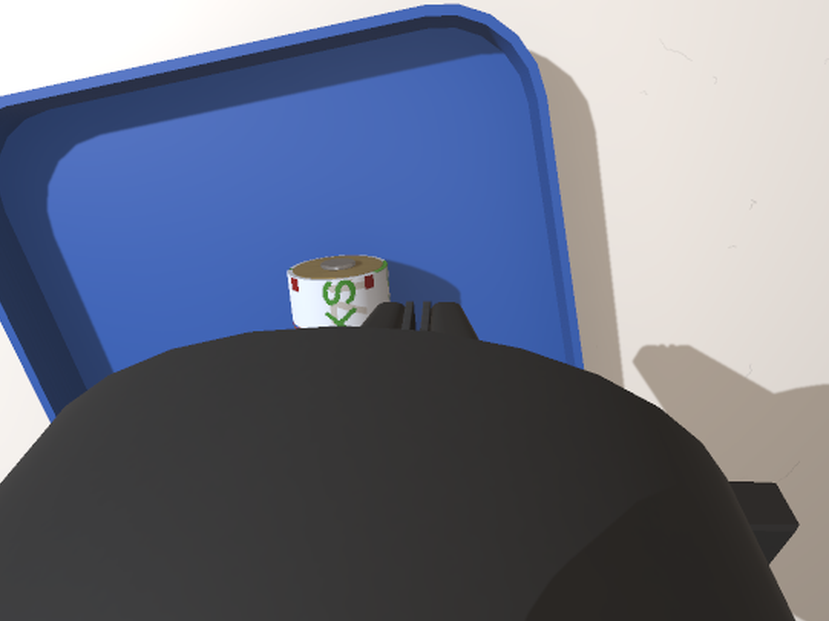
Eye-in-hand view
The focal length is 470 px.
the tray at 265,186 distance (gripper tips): 0.099 meters
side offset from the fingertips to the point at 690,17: right: 0.085 meters
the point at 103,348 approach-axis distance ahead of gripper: 0.053 meters
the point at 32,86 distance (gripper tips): 0.165 meters
